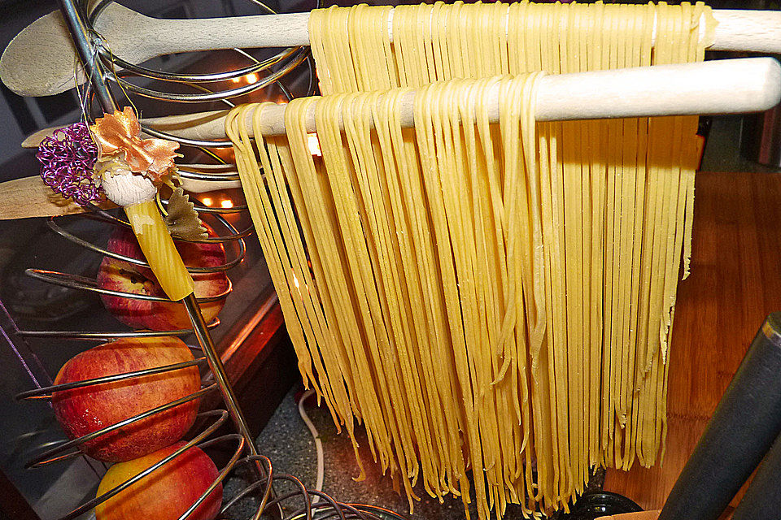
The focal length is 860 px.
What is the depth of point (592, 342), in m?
0.423
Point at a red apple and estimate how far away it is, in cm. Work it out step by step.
Location: (128, 397)
Endpoints: (58, 418), (198, 374)
Size in pixels = √((198 - 58)² + (418 - 374)²) = 147 px
Actual size ≈ 7.6 cm
Depth = focal length · actual size / size in pixels = 860 · 7.6 / 147 = 44.5 cm
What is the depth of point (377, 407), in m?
0.464
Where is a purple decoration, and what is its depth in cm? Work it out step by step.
Location: (71, 163)
Endpoints: (59, 128), (84, 205)
Size in pixels = √((84 - 59)² + (205 - 128)²) = 81 px
Actual size ≈ 3.6 cm
Depth = focal length · actual size / size in pixels = 860 · 3.6 / 81 = 38.2 cm
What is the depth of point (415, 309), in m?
0.424
